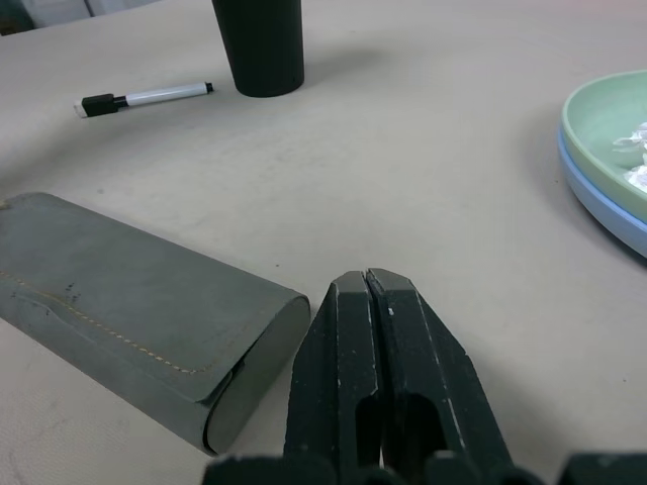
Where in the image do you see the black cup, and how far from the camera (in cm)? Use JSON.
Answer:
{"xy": [260, 45], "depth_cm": 26.7}

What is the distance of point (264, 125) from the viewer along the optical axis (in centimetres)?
25.8

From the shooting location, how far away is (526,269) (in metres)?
0.15

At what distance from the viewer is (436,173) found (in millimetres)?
206

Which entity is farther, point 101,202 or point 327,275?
point 101,202

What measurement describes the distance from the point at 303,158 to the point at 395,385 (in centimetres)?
18.1

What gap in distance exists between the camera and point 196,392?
3.76 inches

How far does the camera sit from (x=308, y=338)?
0.07m

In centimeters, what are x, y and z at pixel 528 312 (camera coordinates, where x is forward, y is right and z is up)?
(14.0, 7.4, -2.5)

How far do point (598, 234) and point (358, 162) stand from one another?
0.383 ft

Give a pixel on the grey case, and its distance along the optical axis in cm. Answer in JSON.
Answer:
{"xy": [142, 312], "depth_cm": 11.9}

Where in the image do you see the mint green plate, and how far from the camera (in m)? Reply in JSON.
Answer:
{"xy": [596, 127], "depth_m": 0.198}

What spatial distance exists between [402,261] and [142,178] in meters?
0.15

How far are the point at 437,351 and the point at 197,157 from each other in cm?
20.6

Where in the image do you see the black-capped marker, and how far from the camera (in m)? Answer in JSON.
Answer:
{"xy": [142, 98], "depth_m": 0.297}

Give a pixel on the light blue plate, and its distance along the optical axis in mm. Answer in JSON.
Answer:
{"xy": [607, 216], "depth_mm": 147}

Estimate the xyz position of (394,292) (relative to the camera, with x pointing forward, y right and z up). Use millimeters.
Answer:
(79, 15, -10)

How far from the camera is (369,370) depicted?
6.2cm

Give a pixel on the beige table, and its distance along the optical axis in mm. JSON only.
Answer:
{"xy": [425, 172], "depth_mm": 207}

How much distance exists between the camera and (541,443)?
0.355 feet

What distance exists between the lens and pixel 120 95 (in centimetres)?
31.8

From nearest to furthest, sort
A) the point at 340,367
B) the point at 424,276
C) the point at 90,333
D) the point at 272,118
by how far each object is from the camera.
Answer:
the point at 340,367, the point at 90,333, the point at 424,276, the point at 272,118

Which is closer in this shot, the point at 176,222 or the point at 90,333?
the point at 90,333
